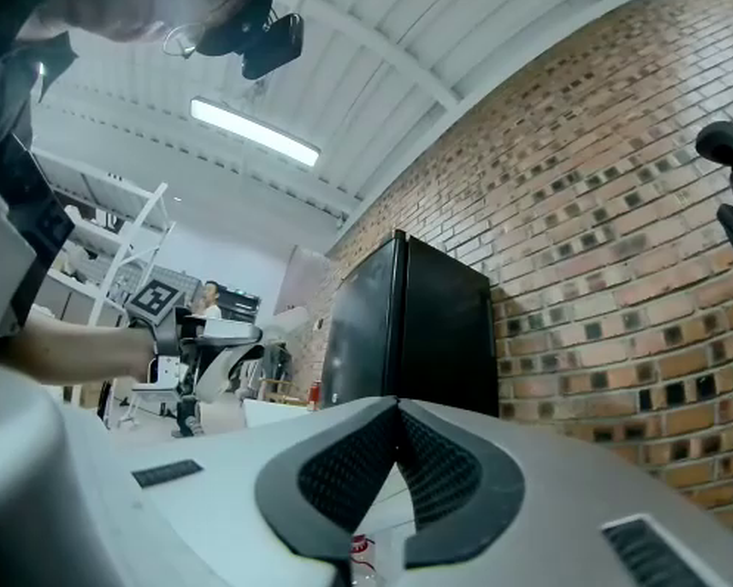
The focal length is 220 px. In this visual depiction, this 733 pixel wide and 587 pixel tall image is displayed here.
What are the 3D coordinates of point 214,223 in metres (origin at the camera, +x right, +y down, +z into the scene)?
(-3.055, -1.354, 4.025)

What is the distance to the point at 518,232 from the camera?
620 mm

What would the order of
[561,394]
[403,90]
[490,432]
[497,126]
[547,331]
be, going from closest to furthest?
1. [490,432]
2. [561,394]
3. [547,331]
4. [497,126]
5. [403,90]

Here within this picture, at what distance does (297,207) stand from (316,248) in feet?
1.873

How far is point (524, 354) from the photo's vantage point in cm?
50.3

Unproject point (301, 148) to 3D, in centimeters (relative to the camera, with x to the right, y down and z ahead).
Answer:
(-55.7, -115.7, 161.2)

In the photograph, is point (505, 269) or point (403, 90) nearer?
point (505, 269)

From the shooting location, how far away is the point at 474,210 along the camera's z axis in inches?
32.76

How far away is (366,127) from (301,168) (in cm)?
89.0

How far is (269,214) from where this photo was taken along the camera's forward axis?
8.187ft

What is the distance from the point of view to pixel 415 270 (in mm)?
509

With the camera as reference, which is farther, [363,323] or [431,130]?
[431,130]

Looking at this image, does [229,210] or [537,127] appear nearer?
[537,127]

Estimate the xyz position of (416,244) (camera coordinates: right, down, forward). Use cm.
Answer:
(12.4, -12.5, 54.0)

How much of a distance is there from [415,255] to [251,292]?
492.4cm

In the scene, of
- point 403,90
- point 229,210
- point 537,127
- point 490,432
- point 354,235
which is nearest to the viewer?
point 490,432

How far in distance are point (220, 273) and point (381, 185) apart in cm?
403.9

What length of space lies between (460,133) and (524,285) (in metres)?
1.080

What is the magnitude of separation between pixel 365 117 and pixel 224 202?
5.884ft

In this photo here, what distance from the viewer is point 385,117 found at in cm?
161.7

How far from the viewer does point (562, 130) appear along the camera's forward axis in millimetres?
505

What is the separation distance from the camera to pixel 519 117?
70.1 cm

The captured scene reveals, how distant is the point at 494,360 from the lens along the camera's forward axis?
0.552 m
